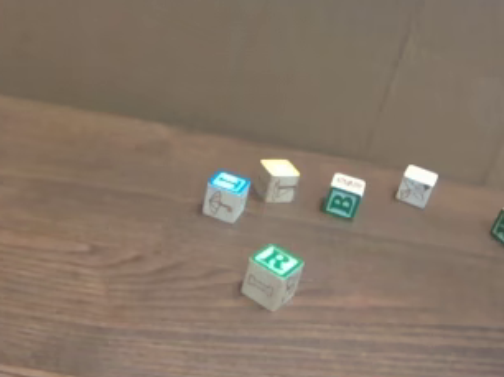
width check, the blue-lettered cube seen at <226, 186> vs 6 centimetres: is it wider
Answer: No.
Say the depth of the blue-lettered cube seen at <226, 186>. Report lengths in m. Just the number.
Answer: 0.450
